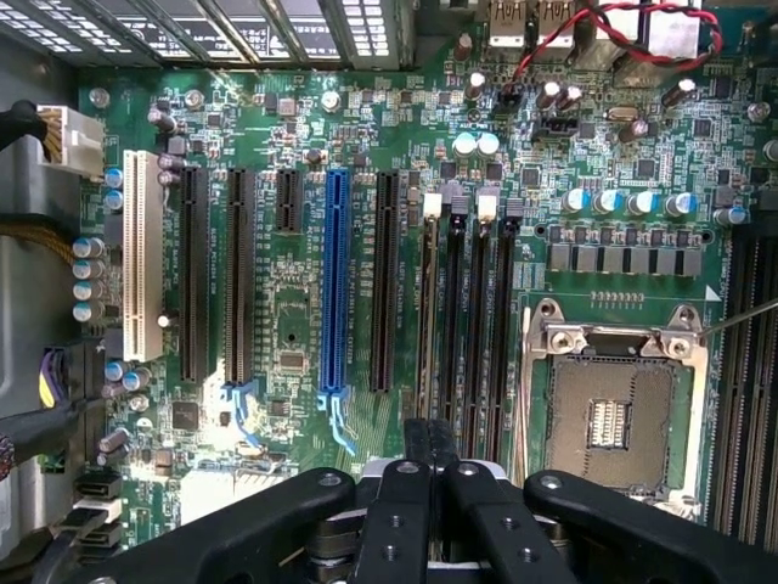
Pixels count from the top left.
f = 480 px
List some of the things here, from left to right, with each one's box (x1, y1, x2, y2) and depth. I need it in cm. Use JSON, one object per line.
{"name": "black cable", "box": [30, 530, 78, 584], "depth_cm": 18.6}
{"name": "white power connector", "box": [38, 106, 105, 180], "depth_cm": 18.5}
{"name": "green motherboard", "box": [80, 46, 769, 546], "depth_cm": 19.9}

